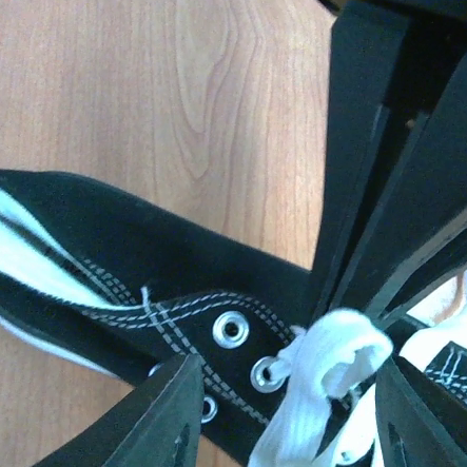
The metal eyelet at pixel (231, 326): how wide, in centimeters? 1 cm
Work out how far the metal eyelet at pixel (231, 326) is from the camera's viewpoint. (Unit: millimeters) 121 mm
